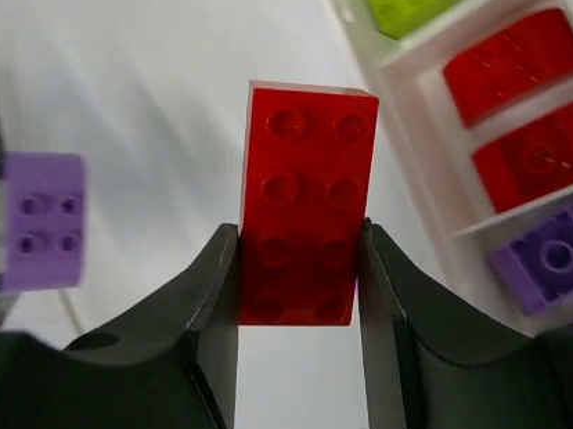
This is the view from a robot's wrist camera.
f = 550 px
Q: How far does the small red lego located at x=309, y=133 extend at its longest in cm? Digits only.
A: 6.0
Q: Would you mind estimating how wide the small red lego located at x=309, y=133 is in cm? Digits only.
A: 3.0
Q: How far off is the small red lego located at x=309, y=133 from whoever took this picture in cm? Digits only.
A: 13.0
